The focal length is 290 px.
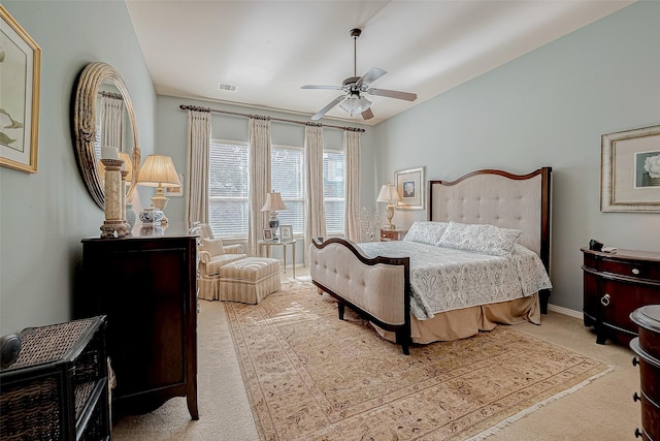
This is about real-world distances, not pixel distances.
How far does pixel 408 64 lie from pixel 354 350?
11.6ft

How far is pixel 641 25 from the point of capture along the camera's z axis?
270 centimetres

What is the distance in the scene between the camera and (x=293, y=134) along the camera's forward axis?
582 cm

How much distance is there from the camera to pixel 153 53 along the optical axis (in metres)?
3.58

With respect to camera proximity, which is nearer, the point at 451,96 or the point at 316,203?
the point at 451,96

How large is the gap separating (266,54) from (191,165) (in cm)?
238

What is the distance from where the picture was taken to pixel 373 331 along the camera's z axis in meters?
2.89

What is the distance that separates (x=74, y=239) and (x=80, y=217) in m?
0.15

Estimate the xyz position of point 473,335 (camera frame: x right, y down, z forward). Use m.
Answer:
(1.37, 1.09, 2.78)

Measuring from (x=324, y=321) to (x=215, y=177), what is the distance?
11.4 ft

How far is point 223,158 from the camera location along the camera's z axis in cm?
532

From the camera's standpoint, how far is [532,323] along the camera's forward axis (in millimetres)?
3086

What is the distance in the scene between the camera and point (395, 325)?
242 centimetres

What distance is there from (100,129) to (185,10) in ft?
5.68

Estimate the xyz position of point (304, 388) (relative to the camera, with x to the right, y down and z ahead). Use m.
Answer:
(-0.17, 1.14, 1.99)

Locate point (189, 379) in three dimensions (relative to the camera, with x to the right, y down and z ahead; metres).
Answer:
(-0.81, 0.91, 1.68)

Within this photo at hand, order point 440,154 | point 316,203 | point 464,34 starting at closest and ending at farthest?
point 464,34, point 440,154, point 316,203

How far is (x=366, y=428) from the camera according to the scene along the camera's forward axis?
1615mm

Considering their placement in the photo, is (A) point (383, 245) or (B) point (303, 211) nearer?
(A) point (383, 245)

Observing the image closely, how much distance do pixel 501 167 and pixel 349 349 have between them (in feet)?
10.4

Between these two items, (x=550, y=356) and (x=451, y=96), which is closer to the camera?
(x=550, y=356)

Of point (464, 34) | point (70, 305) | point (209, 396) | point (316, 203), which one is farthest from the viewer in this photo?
point (316, 203)

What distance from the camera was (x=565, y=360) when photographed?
2309mm
